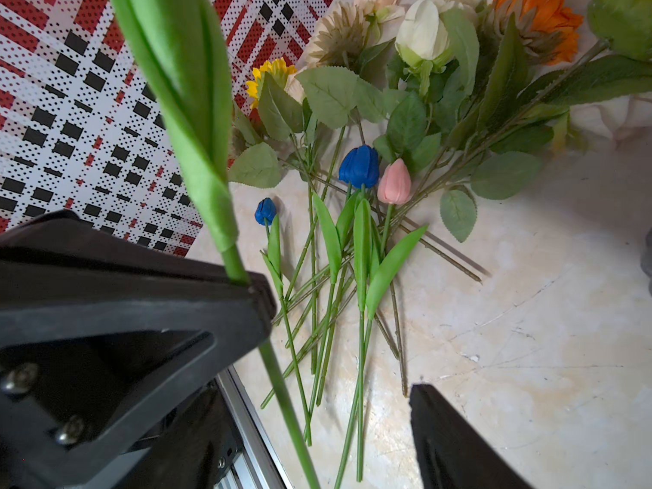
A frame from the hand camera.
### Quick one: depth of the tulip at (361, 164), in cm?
32.5

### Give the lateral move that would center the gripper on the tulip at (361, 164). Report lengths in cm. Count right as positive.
5.1

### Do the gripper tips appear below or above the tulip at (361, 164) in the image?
below

